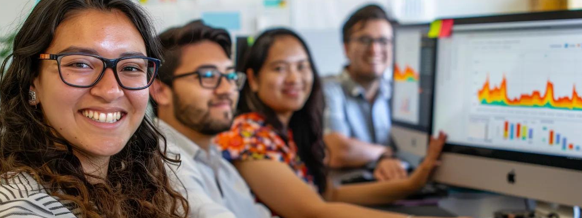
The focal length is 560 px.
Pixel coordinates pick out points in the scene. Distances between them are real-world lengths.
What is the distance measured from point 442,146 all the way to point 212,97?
0.66 m

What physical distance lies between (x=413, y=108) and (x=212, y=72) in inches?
28.8

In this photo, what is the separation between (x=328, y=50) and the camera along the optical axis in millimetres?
3267

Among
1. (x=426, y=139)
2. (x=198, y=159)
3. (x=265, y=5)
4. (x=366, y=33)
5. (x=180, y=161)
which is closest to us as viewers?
(x=180, y=161)

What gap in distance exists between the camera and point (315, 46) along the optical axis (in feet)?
10.7

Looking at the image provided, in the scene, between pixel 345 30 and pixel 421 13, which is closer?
pixel 345 30

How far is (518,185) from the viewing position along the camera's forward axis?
1375mm

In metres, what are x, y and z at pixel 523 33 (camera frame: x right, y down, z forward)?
(0.57, -0.18, 1.37)

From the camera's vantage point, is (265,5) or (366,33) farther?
(265,5)

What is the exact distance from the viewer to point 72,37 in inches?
33.2

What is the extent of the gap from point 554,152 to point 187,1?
2.34 m

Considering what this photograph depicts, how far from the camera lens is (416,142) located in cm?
177

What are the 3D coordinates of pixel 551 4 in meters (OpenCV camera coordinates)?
(1.46, -0.59, 3.14)

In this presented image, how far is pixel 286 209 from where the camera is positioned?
1.48 m

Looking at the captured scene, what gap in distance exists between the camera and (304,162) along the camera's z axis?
1.79 metres

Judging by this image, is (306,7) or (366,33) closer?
(366,33)

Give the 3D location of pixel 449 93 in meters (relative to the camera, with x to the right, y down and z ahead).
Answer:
(0.44, -0.04, 1.56)

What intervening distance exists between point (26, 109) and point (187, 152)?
522 millimetres

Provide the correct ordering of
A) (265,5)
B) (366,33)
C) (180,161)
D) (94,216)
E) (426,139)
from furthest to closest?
(265,5)
(366,33)
(426,139)
(180,161)
(94,216)

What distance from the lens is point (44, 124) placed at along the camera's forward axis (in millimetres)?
848

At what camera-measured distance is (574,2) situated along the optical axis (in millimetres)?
3021

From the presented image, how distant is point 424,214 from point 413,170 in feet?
1.87

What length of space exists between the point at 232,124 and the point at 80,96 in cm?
70
